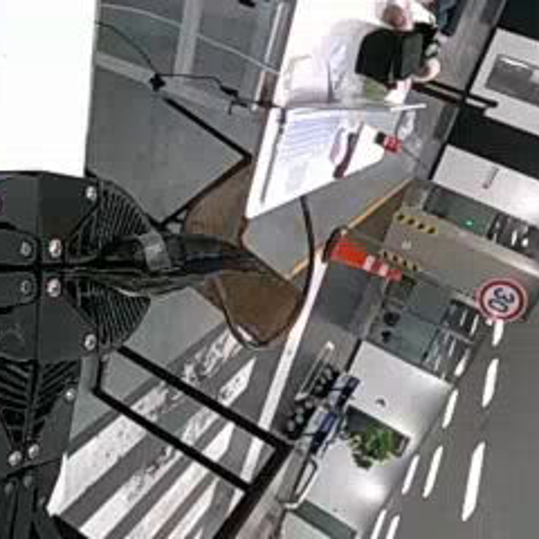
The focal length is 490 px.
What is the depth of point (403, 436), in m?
9.447
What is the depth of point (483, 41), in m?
7.734
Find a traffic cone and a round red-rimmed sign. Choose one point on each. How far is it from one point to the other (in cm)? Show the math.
Traffic cone: at (351, 254), depth ≈ 497.6 cm
Round red-rimmed sign: at (504, 297), depth ≈ 487.7 cm
Gap across the image ≈ 158.7 cm
Depth gap = 497.6 − 487.7 = 9.9 cm
Distance = √(gap across the image² + depth gap²) = √(158.7² + 9.9²) = 159.0 cm
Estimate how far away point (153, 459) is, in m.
3.195
